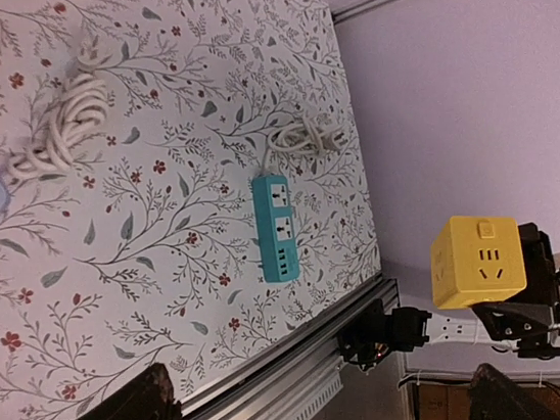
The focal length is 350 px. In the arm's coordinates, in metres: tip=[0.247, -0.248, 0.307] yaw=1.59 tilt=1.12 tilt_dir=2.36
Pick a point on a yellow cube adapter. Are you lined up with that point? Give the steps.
Yellow cube adapter: pixel (478, 264)
Spot straight below the gripper: (54, 307)
Offset right in the picture ≈ 0.170 m
Offset up in the picture ≈ 0.048 m
Picture right, in the arm's axes = (cos(yaw), sin(yaw)) = (cos(1.59), sin(1.59)) = (-0.019, 1.000)
Picture up, in the arm's axes = (-sin(yaw), cos(yaw)) = (-1.000, -0.019)
Move = offset right × picture right + offset up × picture up = 0.170 × (-0.019, 1.000) + 0.048 × (-1.000, -0.019) = (-0.051, 0.169) m
Goal = tip + move = (0.247, -0.248) + (-0.051, 0.169) = (0.196, -0.079) m
Distance to move = √((-0.051)² + 0.169²) = 0.177 m
Lined up (within 0.02 m)? 0.177 ≥ 0.02, so no
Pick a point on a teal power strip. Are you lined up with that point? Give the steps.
Teal power strip: pixel (274, 213)
Spot straight below the gripper: (54, 307)
Offset right in the picture ≈ 0.283 m
Offset up in the picture ≈ 0.147 m
Picture right, in the arm's axes = (cos(yaw), sin(yaw)) = (cos(1.59), sin(1.59)) = (-0.019, 1.000)
Picture up, in the arm's axes = (-sin(yaw), cos(yaw)) = (-1.000, -0.019)
Move = offset right × picture right + offset up × picture up = 0.283 × (-0.019, 1.000) + 0.147 × (-1.000, -0.019) = (-0.152, 0.280) m
Goal = tip + move = (0.247, -0.248) + (-0.152, 0.280) = (0.095, 0.032) m
Distance to move = √((-0.152)² + 0.280²) = 0.319 m
Lined up (within 0.02 m)? 0.319 ≥ 0.02, so no
